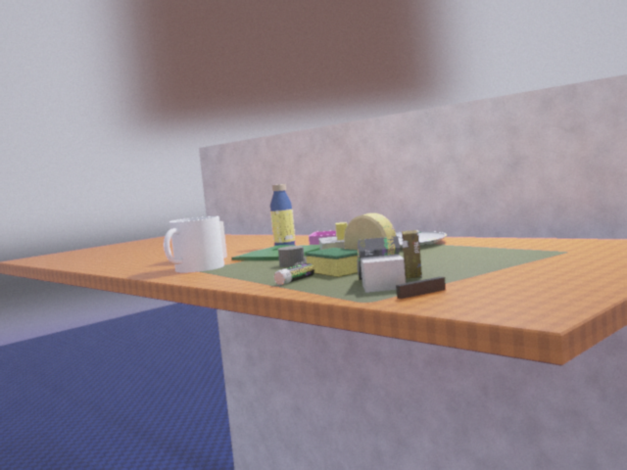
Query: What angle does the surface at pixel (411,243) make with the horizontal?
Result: 90°
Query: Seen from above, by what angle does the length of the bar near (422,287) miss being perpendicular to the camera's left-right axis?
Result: 65°
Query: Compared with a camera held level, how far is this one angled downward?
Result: 6°
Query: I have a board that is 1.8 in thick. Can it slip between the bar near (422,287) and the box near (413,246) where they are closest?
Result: yes
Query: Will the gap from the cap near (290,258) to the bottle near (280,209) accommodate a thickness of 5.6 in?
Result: yes
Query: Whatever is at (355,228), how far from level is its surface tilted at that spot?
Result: 89°
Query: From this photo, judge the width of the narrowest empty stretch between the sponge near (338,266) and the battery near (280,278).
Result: 0.5 in
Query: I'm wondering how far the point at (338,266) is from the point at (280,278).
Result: 3.5 in
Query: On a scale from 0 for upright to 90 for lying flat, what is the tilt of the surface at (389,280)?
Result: 0°
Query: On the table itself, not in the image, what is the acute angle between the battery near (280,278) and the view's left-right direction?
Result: 50°
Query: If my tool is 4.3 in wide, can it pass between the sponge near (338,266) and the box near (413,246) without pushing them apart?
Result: no
